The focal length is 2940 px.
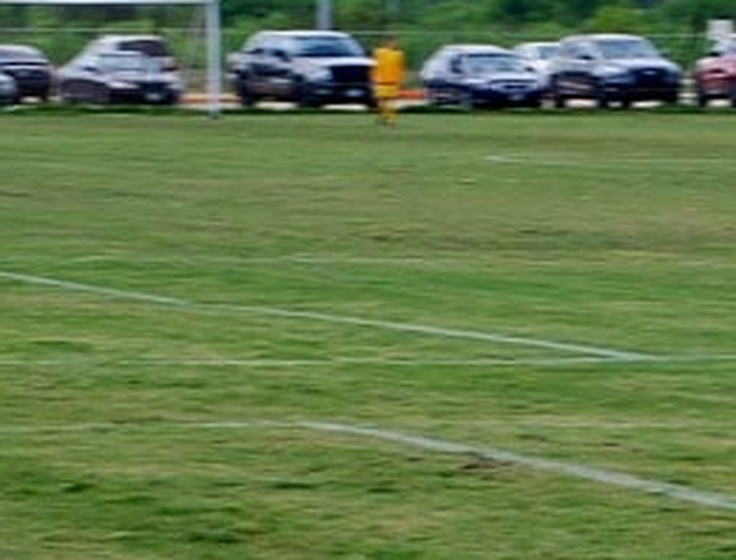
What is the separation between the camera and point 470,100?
62.4m

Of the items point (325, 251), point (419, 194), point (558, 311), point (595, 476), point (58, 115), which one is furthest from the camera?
point (58, 115)

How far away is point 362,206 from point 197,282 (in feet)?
27.3

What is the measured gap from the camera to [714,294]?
733 inches

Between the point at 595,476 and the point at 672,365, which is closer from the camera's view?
the point at 595,476

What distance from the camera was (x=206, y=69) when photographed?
64485mm

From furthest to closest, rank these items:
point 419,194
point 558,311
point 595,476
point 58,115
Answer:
point 58,115 > point 419,194 > point 558,311 > point 595,476

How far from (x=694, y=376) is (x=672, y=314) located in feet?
10.3

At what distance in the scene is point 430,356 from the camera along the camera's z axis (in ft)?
48.7

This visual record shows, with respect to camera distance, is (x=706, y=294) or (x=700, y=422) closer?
(x=700, y=422)

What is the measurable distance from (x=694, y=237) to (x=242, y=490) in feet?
44.4

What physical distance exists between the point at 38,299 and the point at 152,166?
1739cm

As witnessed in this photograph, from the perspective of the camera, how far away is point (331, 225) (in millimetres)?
24595

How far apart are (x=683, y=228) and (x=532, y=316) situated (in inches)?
310

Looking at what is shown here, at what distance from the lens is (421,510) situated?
396 inches

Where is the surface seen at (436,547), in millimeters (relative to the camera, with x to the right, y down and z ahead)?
(217, 852, 9356)

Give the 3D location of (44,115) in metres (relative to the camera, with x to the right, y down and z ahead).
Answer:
(-5.99, -3.05, 54.69)

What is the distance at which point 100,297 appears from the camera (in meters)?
18.1

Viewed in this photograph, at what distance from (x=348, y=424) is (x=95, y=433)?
106cm

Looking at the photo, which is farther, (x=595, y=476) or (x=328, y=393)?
(x=328, y=393)

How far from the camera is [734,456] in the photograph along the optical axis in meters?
11.5

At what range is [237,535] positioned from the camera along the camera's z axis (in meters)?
9.61

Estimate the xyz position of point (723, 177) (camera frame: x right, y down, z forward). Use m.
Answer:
(4.03, -1.16, 33.19)
